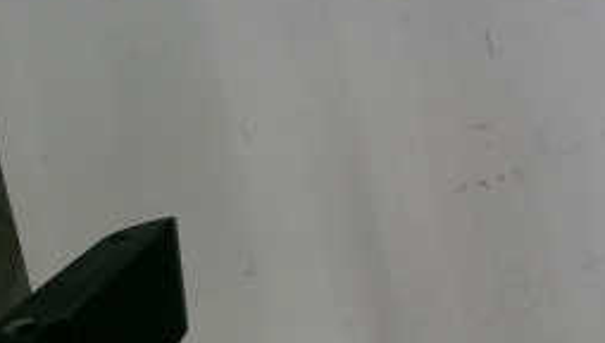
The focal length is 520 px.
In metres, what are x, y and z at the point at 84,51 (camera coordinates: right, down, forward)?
(-0.101, -0.056, 0.261)

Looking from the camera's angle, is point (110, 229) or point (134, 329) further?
point (110, 229)

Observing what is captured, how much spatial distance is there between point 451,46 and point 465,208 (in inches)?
3.10

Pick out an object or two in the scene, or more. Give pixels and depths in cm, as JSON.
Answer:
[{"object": "white board", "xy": [394, 165], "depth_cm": 24.4}]

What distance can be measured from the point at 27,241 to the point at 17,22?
10.3 cm

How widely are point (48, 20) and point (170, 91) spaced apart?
0.218 ft

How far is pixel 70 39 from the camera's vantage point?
0.860 ft

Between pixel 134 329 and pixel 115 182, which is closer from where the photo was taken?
pixel 134 329

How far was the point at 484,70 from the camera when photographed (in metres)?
0.246

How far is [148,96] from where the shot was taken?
256 millimetres

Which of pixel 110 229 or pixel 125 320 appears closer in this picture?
pixel 125 320

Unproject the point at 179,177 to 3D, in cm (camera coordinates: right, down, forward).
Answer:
(-5.6, 0.3, 25.1)

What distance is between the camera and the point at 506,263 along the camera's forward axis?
0.235m

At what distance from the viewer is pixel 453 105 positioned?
24.5cm

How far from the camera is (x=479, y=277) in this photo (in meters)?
0.236

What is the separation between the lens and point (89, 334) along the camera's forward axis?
0.072 metres

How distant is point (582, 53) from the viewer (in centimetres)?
24.4

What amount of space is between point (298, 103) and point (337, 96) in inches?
0.72
